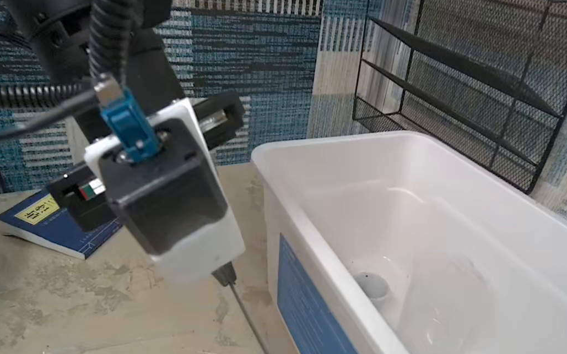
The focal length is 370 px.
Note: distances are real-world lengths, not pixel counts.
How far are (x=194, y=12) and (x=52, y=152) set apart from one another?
0.329 meters

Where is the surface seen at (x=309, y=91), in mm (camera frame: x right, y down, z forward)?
(59, -169, 811)

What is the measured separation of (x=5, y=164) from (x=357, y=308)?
662 millimetres

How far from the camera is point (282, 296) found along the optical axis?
0.389 m

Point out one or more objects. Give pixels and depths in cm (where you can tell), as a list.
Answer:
- clear flask [446, 315]
- rod [255, 331]: 40.0 cm
- small grey dish [371, 284]
- bin [520, 234]: 37.5 cm

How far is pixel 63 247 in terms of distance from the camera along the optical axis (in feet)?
1.562

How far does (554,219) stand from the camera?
346 millimetres

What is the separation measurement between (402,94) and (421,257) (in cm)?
40.6

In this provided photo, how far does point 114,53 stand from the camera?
11.3 centimetres

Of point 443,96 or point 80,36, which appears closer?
point 80,36

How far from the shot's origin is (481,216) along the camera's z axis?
0.410 m

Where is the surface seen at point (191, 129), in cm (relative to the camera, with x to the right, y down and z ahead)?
(-3.0, -1.4, 12.6)

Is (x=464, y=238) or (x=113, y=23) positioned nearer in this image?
(x=113, y=23)

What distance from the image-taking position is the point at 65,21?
179 mm

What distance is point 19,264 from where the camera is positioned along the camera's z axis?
46.1cm

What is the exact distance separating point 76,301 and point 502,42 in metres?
0.699

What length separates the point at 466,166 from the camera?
408 mm

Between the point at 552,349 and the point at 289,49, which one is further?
the point at 289,49
